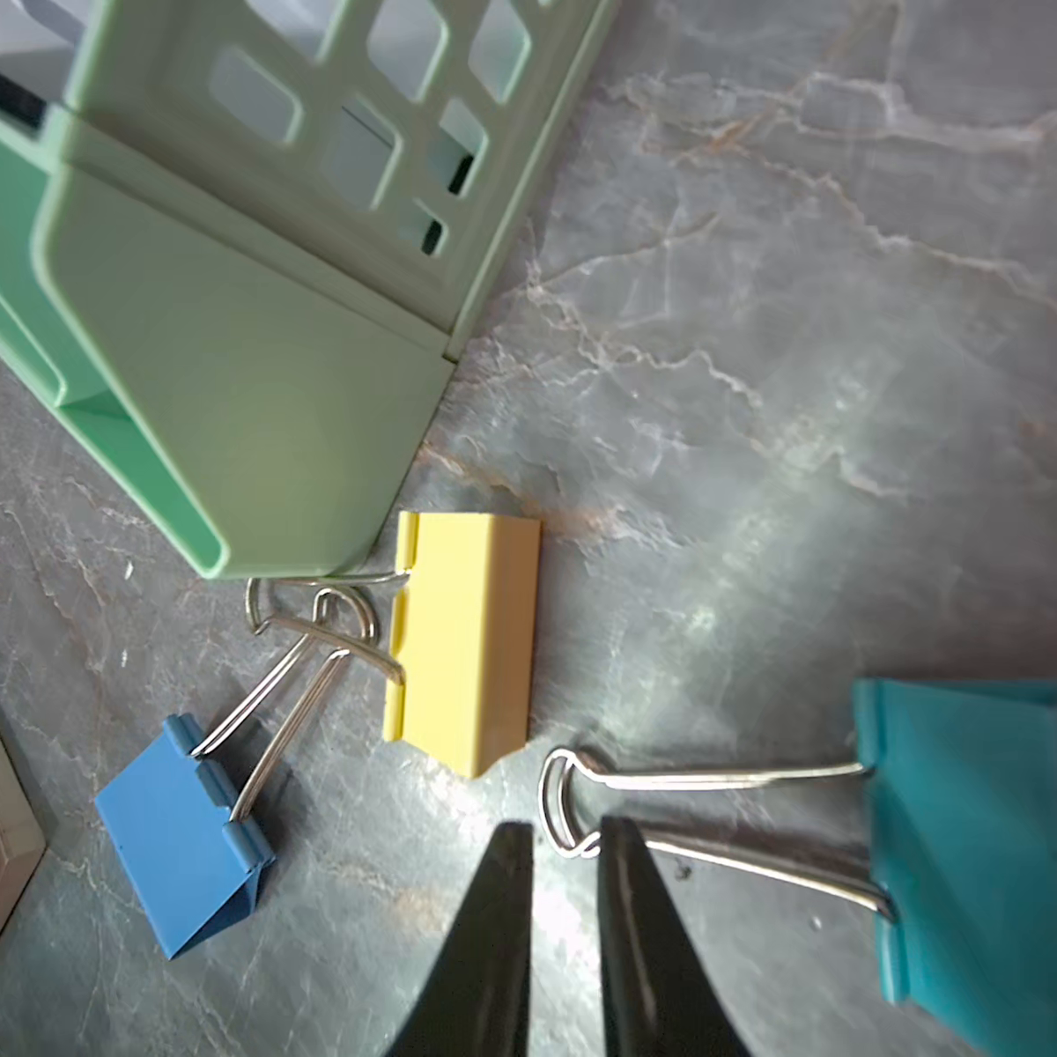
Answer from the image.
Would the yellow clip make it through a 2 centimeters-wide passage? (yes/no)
no
